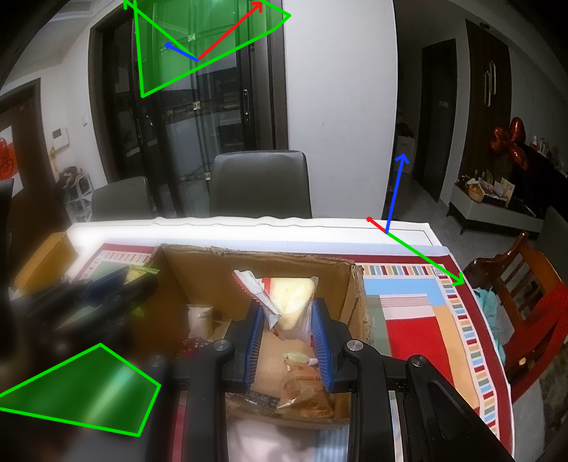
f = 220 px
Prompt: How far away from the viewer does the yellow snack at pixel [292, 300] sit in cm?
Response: 12.0 centimeters or so.

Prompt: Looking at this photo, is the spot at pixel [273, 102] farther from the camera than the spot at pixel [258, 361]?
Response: yes

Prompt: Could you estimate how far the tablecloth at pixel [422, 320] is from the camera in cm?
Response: Estimated at 30.4 centimeters.

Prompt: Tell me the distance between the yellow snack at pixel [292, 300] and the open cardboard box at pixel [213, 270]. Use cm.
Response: Somewhere around 15.6 centimeters.

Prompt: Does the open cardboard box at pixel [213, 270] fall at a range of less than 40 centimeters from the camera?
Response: yes

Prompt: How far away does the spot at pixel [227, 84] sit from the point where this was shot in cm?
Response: Roughly 102.9 centimeters.

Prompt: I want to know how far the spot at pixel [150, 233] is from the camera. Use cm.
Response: Close to 55.5 centimeters.

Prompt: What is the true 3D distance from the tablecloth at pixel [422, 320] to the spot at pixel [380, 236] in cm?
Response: approx 24.4 centimeters

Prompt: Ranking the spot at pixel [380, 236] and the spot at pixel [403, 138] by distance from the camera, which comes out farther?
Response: The spot at pixel [403, 138] is the farther one.

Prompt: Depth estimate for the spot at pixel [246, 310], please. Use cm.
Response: It's roughly 28.6 centimeters from the lens.

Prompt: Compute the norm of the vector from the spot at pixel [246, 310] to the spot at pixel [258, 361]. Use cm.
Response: Somewhere around 7.4 centimeters.

